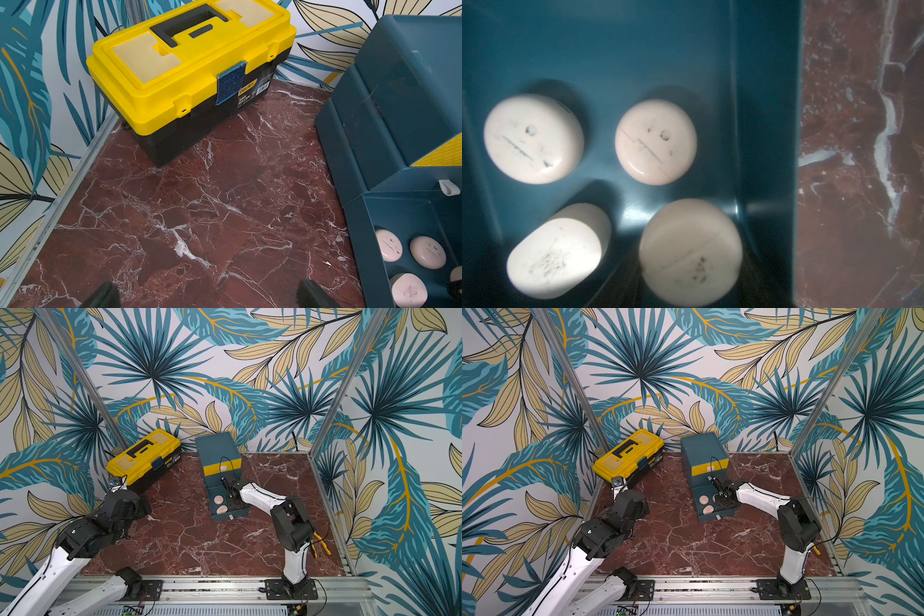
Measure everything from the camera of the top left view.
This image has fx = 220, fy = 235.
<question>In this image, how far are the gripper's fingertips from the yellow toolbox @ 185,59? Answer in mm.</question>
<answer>308 mm</answer>
